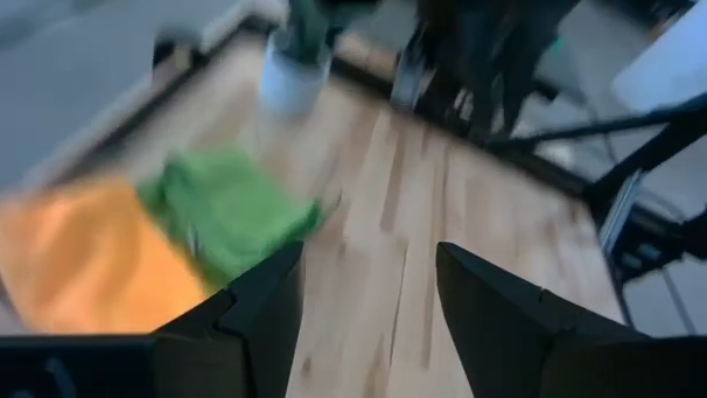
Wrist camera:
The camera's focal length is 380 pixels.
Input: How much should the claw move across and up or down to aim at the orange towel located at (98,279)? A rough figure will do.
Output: You'd go 184 mm to the left and 98 mm down.
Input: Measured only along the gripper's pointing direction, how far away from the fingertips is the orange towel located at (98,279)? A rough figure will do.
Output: 137 mm more.
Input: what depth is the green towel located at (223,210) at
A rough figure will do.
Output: Estimated at 368 mm.
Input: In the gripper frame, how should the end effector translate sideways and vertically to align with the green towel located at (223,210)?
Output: To line the gripper up with the green towel located at (223,210) in its own frame, it should move 122 mm to the left and 88 mm down.
